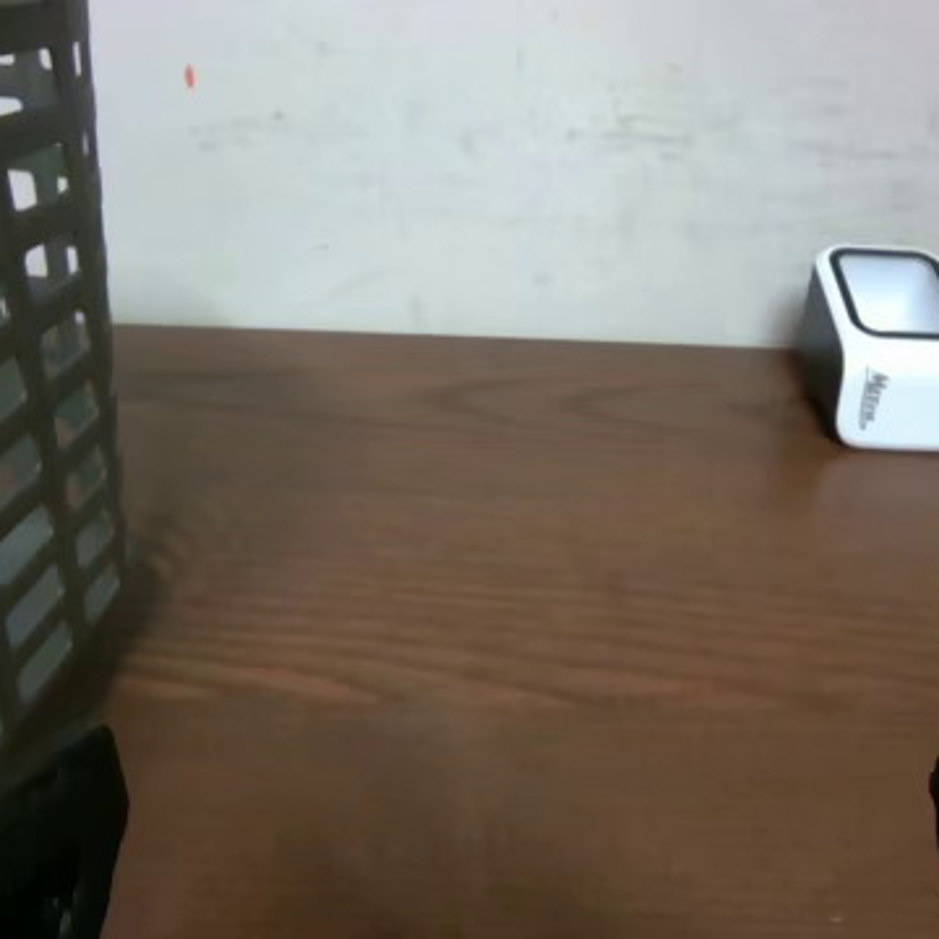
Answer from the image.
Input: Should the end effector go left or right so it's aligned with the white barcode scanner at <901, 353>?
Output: Looks like right.
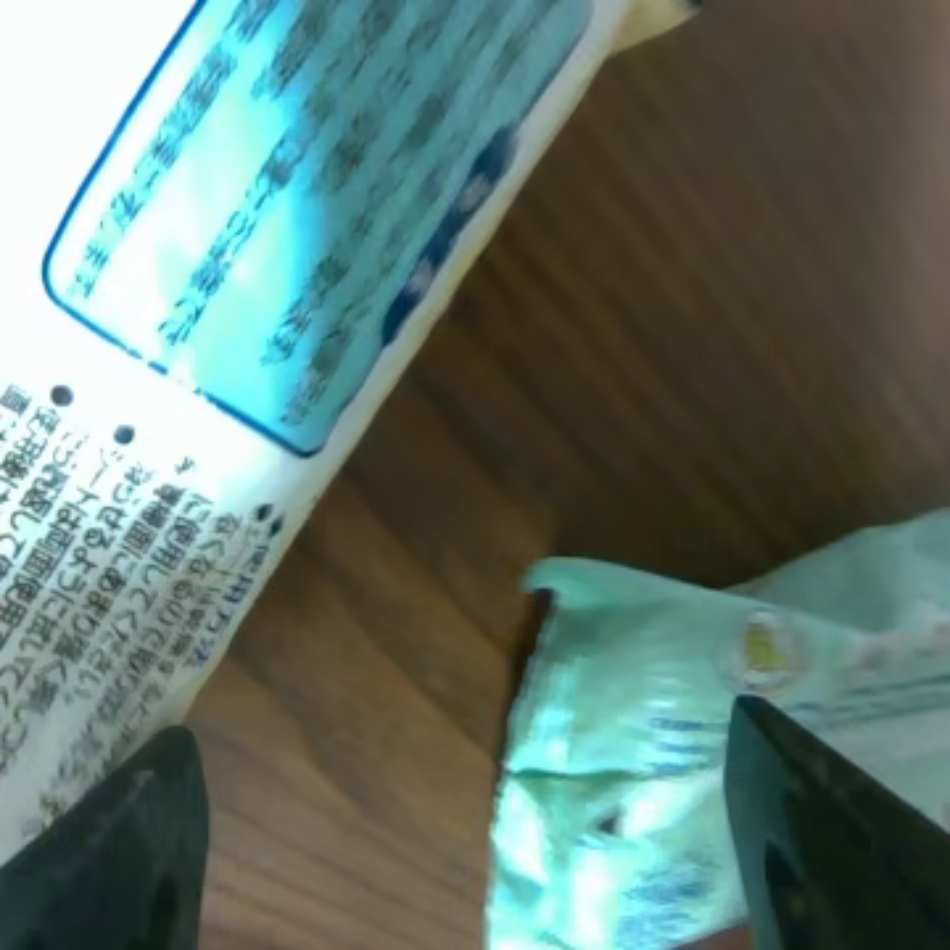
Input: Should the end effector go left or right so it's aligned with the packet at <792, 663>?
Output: Looks like right.
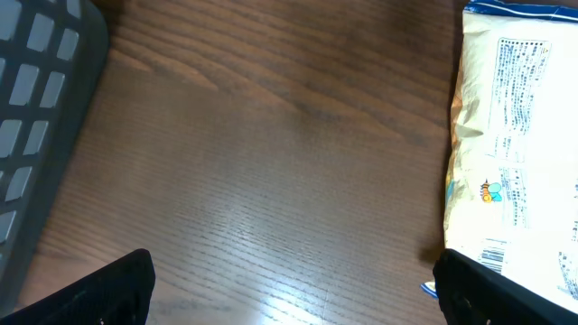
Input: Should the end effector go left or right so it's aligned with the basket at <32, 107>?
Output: Looks like left.
